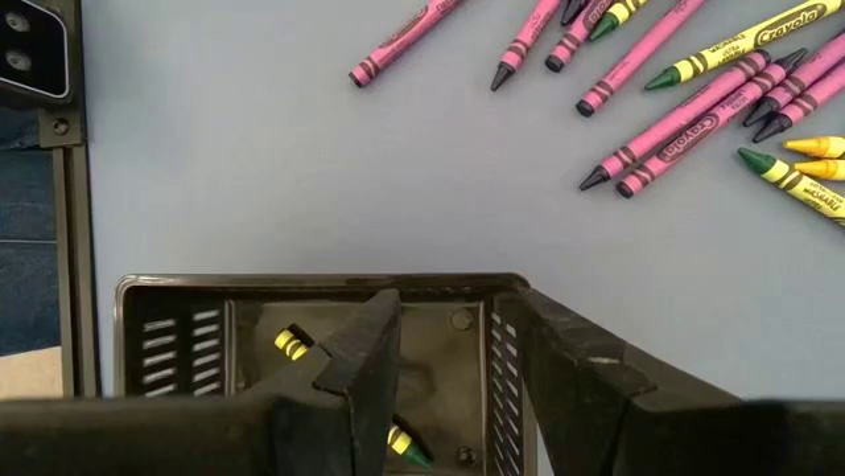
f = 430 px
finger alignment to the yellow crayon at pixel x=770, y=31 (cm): 13 right / 7 up
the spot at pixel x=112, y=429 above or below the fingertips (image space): below
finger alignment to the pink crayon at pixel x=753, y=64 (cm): 13 right / 6 up
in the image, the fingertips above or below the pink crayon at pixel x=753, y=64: below
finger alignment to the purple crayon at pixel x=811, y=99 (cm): 15 right / 5 up
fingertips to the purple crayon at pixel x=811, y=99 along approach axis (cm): 9
